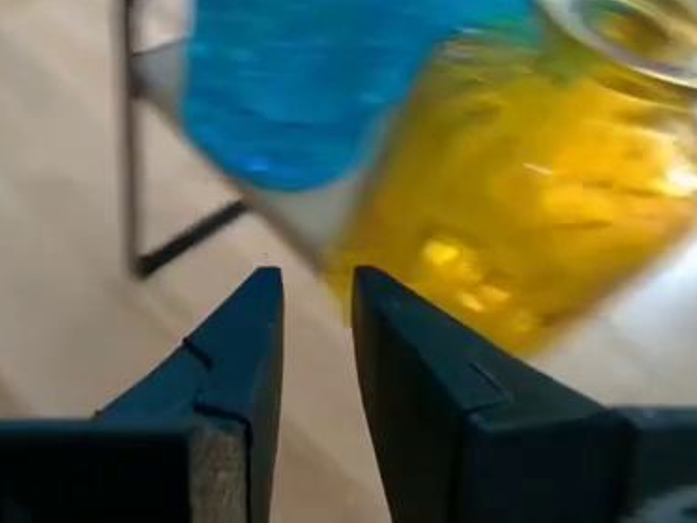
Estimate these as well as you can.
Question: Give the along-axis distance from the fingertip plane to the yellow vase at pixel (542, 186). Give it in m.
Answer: Approximately 0.011 meters

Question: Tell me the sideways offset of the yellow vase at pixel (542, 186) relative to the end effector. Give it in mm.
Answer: Right: 42 millimeters

